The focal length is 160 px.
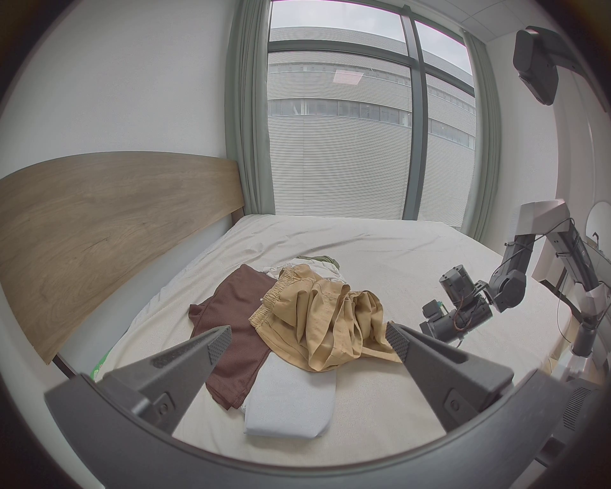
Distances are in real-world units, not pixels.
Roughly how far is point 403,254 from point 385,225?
0.519 meters

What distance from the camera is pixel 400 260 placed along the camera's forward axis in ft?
2.296

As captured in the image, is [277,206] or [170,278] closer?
[170,278]

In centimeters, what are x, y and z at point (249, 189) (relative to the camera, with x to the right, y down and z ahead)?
(-45.8, -46.3, 130.2)

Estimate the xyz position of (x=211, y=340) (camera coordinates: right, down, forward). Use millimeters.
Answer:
(-49, 50, 72)

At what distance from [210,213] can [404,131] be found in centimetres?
178.9

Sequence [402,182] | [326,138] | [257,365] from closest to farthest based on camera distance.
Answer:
1. [257,365]
2. [326,138]
3. [402,182]

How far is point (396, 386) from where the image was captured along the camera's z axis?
240 millimetres

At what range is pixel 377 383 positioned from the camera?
0.252 meters

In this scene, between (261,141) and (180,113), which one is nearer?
(180,113)

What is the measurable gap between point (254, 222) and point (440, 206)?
6.015ft

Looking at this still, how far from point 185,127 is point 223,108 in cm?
59.5

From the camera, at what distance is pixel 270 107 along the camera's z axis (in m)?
1.176

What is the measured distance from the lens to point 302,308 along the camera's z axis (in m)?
0.324

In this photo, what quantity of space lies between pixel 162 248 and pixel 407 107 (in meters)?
2.138

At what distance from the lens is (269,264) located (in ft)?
2.168

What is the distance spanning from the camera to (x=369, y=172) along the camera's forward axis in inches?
55.29

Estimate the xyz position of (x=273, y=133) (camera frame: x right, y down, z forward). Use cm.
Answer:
(-27.5, -97.2, 126.6)

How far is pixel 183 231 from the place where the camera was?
2.093 feet

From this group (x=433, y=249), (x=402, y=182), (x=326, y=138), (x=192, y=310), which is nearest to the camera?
(x=192, y=310)

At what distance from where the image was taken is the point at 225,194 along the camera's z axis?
1.039 metres

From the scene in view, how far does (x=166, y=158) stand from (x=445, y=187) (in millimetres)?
2206

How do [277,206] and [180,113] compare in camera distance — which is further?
[277,206]
